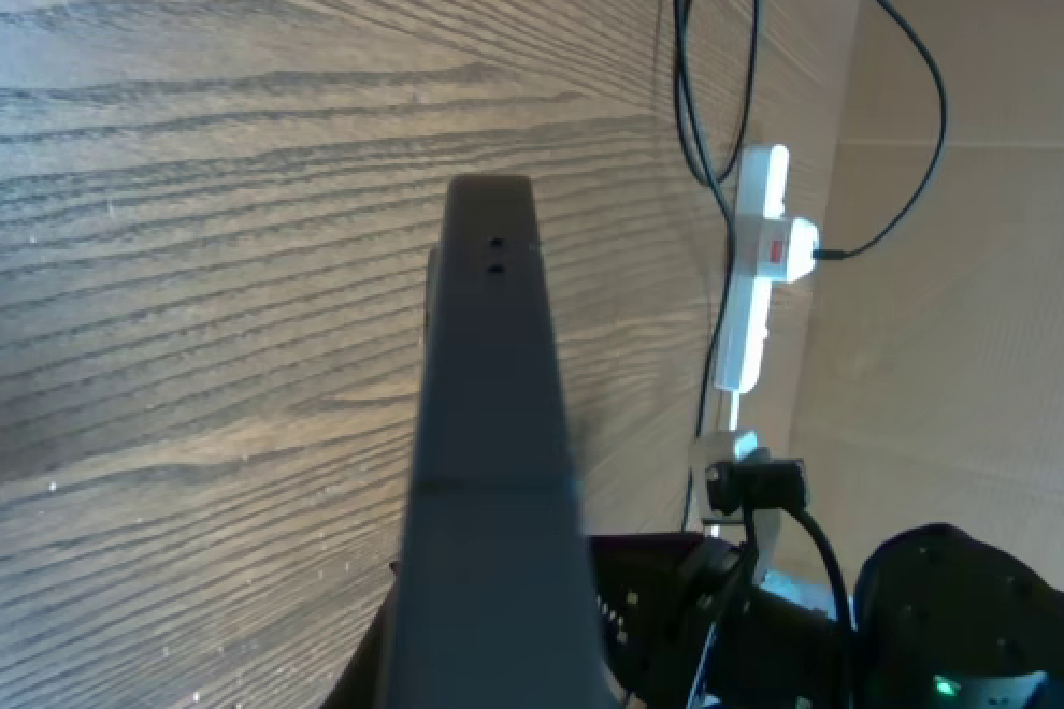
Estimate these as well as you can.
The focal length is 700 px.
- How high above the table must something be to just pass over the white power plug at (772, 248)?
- Its top is 5.5 cm up.
